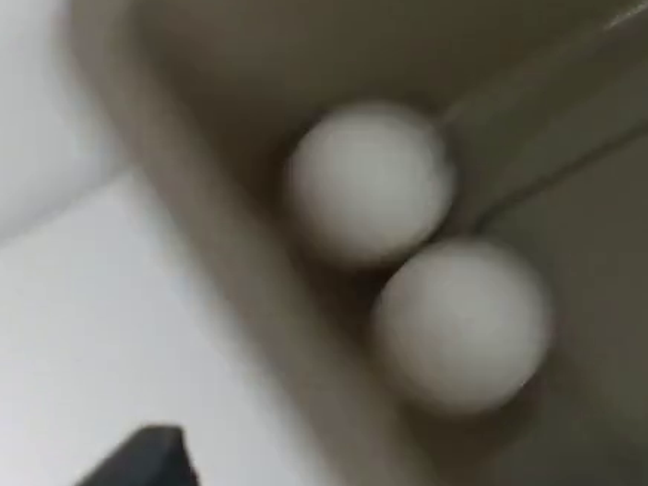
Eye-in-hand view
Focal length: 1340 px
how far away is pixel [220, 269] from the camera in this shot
24 cm
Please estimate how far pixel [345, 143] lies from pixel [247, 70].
3 cm
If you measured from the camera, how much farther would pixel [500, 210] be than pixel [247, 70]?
5 cm
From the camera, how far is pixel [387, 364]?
32 cm
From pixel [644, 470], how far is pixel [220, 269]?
13 cm
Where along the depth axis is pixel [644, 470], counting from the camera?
31 cm
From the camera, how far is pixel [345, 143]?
31 cm
